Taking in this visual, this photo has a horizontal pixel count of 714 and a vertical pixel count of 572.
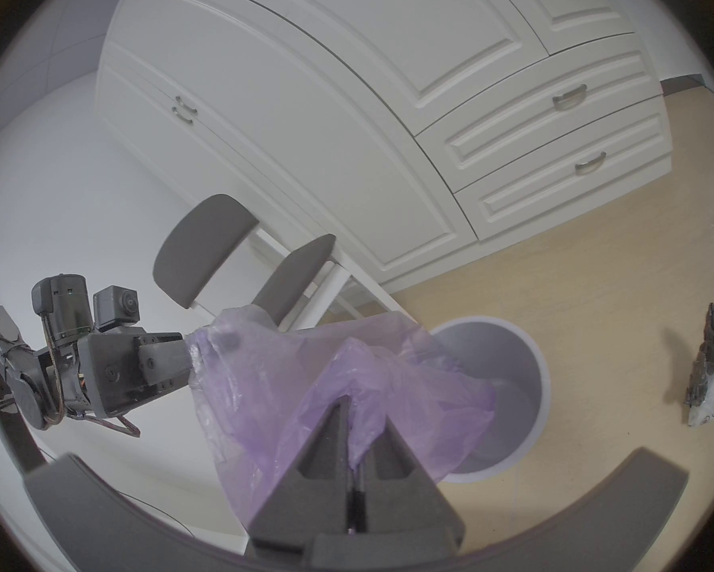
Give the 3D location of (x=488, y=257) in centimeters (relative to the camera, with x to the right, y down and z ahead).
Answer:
(44.1, -9.6, 63.1)

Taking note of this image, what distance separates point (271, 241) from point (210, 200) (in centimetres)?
25.6

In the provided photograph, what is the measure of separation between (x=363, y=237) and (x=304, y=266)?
36.7 centimetres

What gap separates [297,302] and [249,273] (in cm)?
84.9

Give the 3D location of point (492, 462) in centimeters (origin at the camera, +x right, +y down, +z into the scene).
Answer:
(24.3, 30.8, 25.5)

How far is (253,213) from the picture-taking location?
27.94 inches

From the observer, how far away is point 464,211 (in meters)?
0.540

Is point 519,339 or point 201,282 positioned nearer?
point 519,339

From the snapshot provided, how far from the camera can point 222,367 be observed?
10.9 cm

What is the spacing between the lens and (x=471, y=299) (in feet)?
1.940

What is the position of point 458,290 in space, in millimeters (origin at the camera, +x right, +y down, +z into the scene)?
(335, 14, 649)

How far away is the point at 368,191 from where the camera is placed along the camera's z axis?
57.0 cm

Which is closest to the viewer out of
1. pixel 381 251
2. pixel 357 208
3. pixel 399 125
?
pixel 399 125

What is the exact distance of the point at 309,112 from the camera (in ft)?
1.401

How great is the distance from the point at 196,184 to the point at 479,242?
1064 millimetres

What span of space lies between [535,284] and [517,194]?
0.801 ft

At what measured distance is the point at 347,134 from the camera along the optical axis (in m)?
0.459

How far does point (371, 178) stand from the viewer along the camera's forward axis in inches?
21.18

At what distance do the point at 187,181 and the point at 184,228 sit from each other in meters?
0.286

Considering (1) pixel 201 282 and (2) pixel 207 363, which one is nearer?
(2) pixel 207 363

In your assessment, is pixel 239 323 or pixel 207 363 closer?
pixel 207 363

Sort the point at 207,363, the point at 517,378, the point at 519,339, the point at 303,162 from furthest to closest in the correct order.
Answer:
the point at 303,162
the point at 517,378
the point at 519,339
the point at 207,363

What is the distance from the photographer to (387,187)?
548 millimetres
